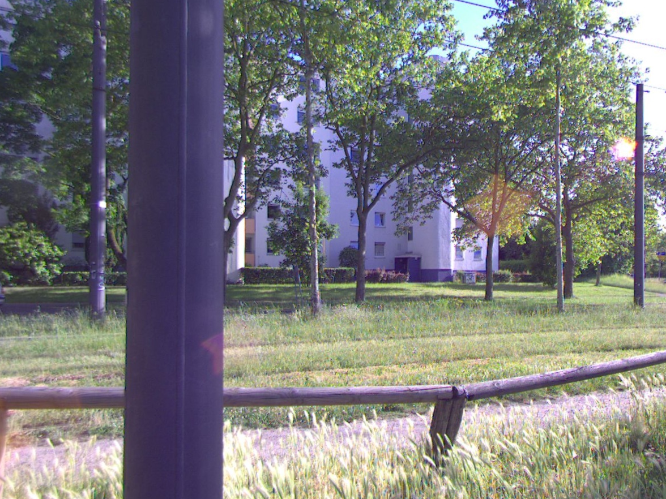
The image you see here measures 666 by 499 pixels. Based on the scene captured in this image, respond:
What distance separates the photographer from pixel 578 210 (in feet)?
123

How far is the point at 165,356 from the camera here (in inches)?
310

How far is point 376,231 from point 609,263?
99.8 feet

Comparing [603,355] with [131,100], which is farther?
[603,355]

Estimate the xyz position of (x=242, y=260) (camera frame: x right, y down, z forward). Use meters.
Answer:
(-7.04, 0.87, 45.08)

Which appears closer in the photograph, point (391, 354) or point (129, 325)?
point (391, 354)

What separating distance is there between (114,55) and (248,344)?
841 centimetres

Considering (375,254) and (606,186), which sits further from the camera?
(375,254)

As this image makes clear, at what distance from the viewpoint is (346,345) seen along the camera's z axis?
9452 millimetres

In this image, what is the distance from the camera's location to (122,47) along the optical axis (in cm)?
185

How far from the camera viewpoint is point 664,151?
3022 cm

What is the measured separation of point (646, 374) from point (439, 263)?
44.5m

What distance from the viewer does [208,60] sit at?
2.10 m

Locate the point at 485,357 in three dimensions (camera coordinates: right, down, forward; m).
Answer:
(2.34, 1.60, 8.31)

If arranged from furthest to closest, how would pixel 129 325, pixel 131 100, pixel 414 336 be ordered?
1. pixel 129 325
2. pixel 414 336
3. pixel 131 100

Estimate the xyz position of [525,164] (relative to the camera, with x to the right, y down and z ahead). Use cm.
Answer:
(1266, -536, 3570)

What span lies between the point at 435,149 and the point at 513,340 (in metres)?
21.2

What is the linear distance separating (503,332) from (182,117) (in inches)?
436

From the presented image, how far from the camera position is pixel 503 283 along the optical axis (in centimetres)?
4375

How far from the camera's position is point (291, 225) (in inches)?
1460

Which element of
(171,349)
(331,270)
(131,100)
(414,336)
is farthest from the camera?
(331,270)

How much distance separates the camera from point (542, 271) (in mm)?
48131

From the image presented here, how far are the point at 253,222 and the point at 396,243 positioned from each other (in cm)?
1440
